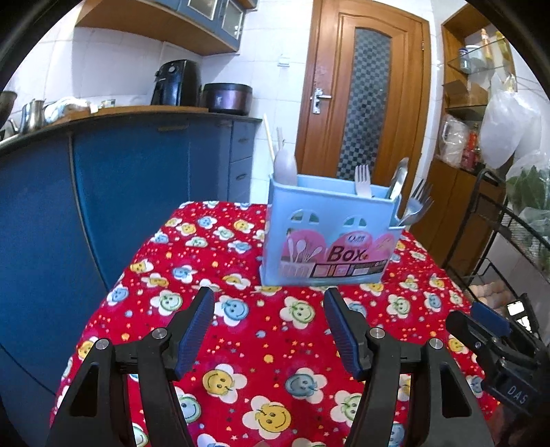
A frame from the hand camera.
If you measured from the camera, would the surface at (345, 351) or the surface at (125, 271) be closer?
the surface at (345, 351)
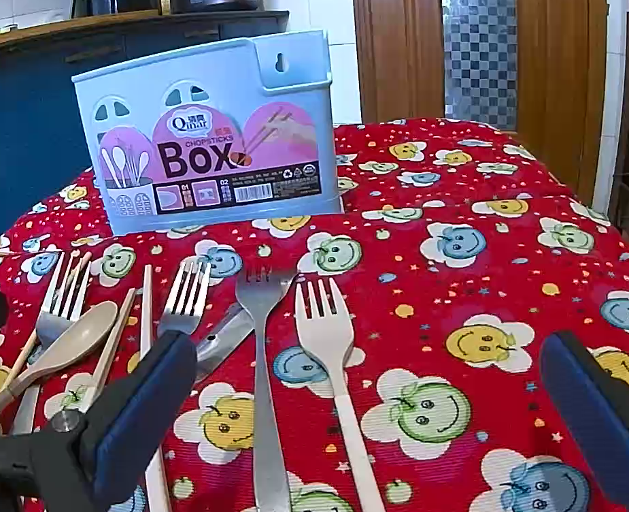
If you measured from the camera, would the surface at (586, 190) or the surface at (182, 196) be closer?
the surface at (182, 196)
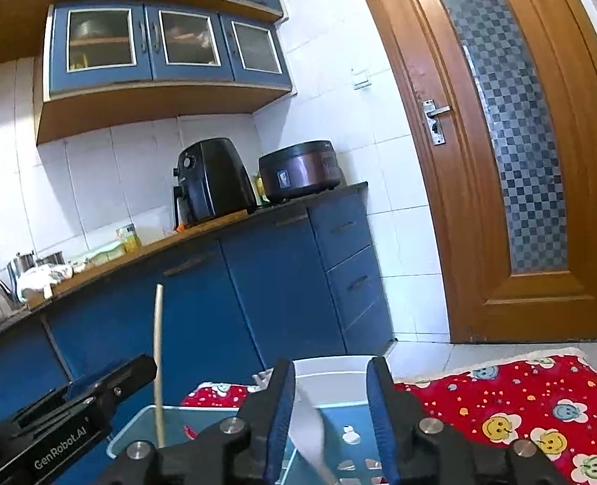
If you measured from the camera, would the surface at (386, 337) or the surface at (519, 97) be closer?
the surface at (519, 97)
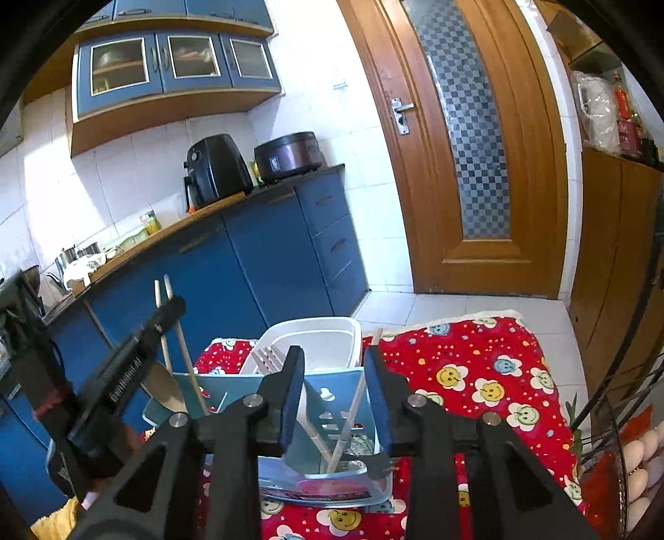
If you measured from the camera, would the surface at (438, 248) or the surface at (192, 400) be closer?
the surface at (192, 400)
